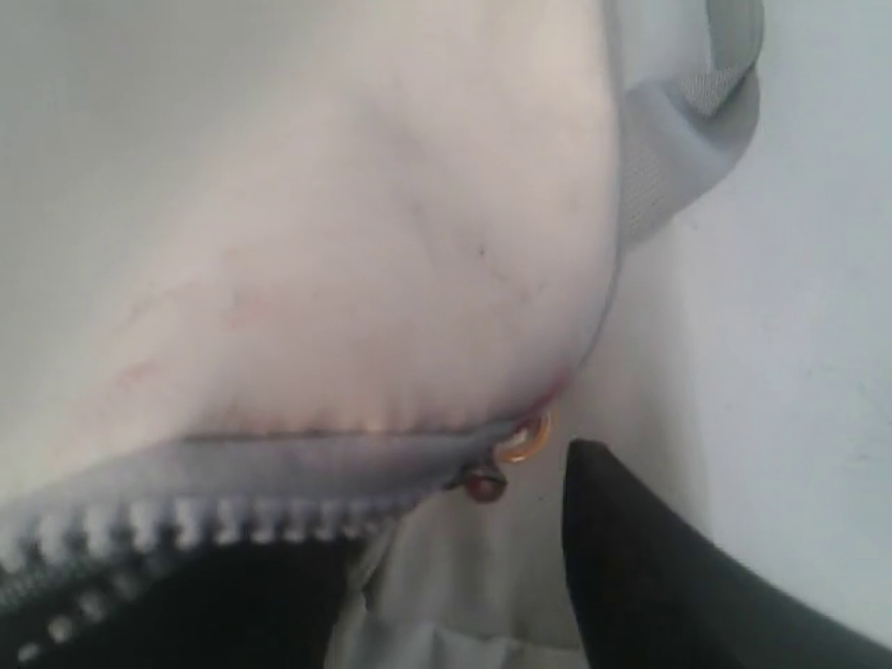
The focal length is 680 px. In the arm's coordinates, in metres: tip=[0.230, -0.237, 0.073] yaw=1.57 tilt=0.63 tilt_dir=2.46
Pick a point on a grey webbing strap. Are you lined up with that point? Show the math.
Grey webbing strap: at (689, 124)
Where the gripper would land if lowered straight down: (354, 456)
Offset right in the image ≈ 0.108 m
Offset up in the image ≈ 0.102 m
Image right, in the arm's axes = (cos(yaw), sin(yaw)) = (cos(1.57), sin(1.57)) = (0.001, 1.000)
Image up, in the arm's axes = (-sin(yaw), cos(yaw)) = (-1.000, 0.001)
Move = offset right × image right + offset up × image up = 0.108 × (0.001, 1.000) + 0.102 × (-1.000, 0.001) = (-0.102, 0.108) m
Target = tip + move = (0.230, -0.237) + (-0.102, 0.108) = (0.128, -0.129) m
Distance to move = √((-0.102)² + 0.108²) = 0.149 m
Lined up (within 0.02 m)? 0.149 ≥ 0.02, so no
